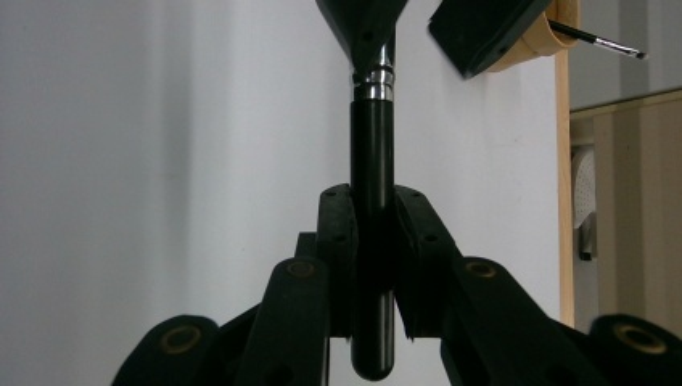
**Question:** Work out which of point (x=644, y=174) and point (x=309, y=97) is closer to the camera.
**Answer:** point (x=309, y=97)

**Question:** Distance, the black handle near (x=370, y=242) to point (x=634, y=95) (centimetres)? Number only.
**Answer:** 151.2

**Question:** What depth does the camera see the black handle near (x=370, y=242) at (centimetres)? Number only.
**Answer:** 8.1

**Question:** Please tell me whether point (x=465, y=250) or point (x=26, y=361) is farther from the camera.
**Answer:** point (x=465, y=250)

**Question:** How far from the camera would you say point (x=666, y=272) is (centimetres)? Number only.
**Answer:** 111.8

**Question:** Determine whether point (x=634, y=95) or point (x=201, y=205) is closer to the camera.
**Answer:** point (x=201, y=205)

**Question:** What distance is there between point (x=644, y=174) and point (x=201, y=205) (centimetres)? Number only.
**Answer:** 148.5

